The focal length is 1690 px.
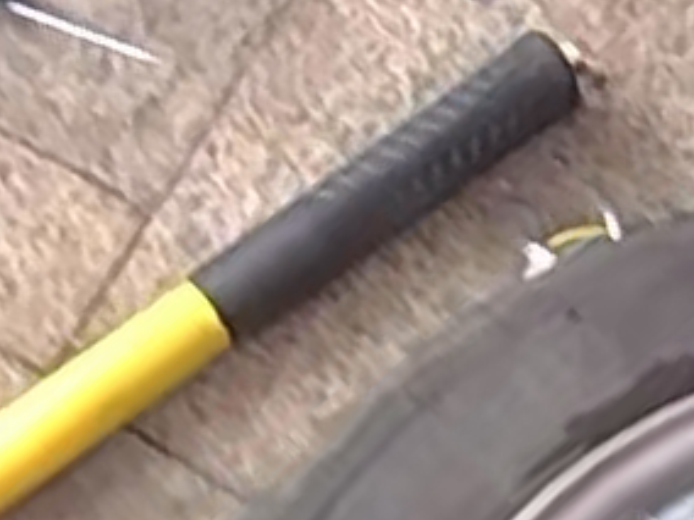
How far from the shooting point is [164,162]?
0.532 metres

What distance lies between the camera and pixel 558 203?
526 millimetres

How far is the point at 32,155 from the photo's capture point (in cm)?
53.0

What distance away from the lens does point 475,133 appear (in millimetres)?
511

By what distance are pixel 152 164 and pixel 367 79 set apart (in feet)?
0.240

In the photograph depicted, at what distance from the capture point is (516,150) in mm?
526

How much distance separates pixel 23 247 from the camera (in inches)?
20.51

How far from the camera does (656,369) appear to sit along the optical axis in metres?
0.416

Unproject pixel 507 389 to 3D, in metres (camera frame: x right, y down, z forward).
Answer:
(0.039, 0.032, 0.417)

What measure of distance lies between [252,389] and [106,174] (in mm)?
85

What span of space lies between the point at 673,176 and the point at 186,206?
15.1 centimetres

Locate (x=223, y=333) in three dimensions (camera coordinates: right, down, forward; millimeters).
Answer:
(-36, 21, 493)

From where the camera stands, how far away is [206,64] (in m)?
0.541

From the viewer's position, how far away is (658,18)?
547 millimetres

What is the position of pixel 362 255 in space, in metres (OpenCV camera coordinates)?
(0.005, -0.001, 0.512)

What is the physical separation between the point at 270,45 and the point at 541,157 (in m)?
0.094

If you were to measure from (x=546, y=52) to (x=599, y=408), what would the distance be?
0.145 meters

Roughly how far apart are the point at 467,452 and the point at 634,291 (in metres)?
0.061
